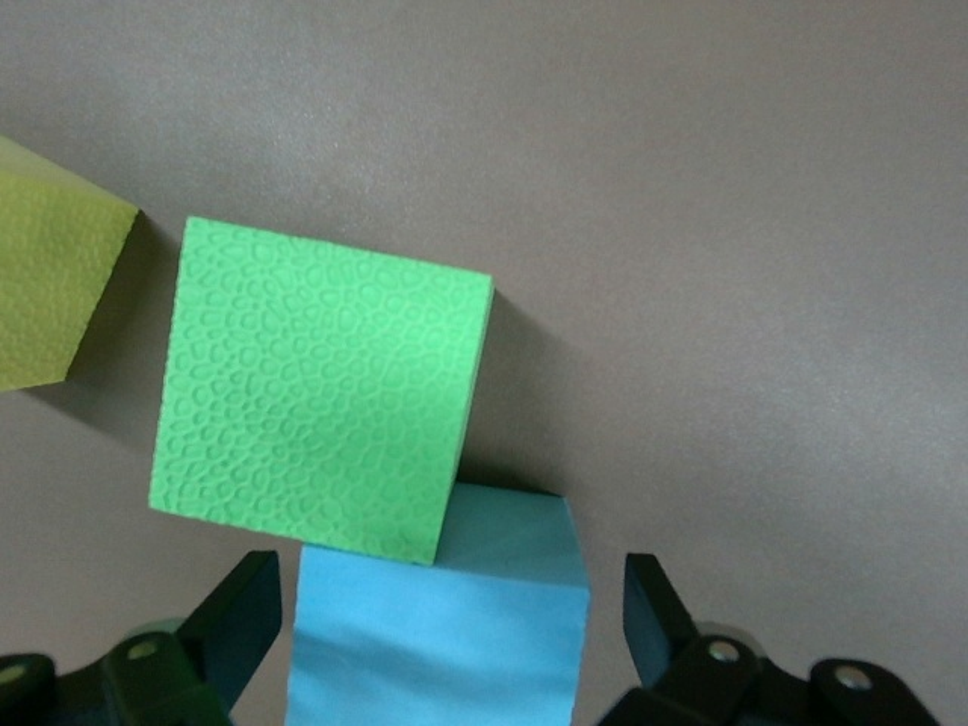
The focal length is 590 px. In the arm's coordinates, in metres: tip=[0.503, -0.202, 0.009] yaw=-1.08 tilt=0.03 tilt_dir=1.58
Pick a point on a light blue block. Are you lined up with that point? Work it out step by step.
Light blue block: at (439, 626)
Going straight down, the gripper lands at: (452, 591)
Gap right in the picture ≈ 0.001 m
Gap up in the picture ≈ 0.013 m (measured in the arm's xy plane; from this camera angle, the point appears below the landing spot)
Picture right, in the arm's axes = (cos(yaw), sin(yaw)) = (cos(-1.08), sin(-1.08)) = (0.471, -0.882)
Picture up, in the arm's axes = (-sin(yaw), cos(yaw)) = (0.882, 0.471)
Move = gap right · picture right + gap up · picture up = 0.001 · (0.471, -0.882) + 0.013 · (0.882, 0.471) = (0.012, 0.005) m
New position = tip + move = (0.503, -0.202) + (0.012, 0.005) = (0.515, -0.197) m
Length of the move = √(0.012² + 0.005²) = 0.013 m
Lined up (within 0.02 m)? 0.013 < 0.02, so yes
